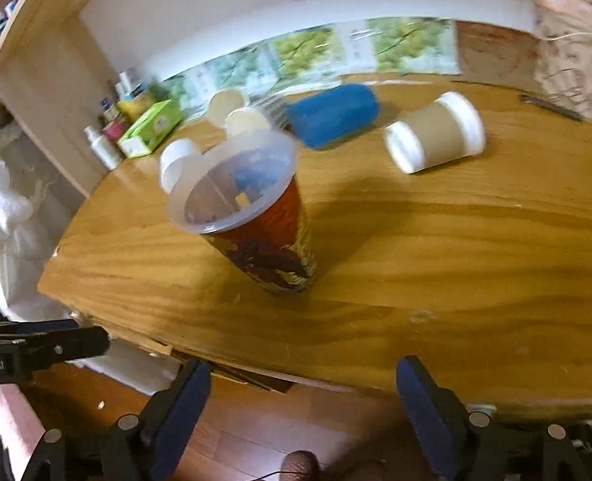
Camera-to-surface at (380, 134) range? Reply in plain English. 33.6cm.
please estimate depth for the surface at (147, 367)
Reply in plain English. Maybe 86.1cm.
the depth at the white lid at (464, 121)? Reply in plain English. Maybe 22.7cm.
I need the actual distance from the surface at (147, 367) to the surface at (219, 158), not the on-screen one. Reply in plain English. roughly 94.1cm
How far is the surface at (380, 134) to the white lid at (464, 121)? Reply in plain English. Best guess: 12.2cm.
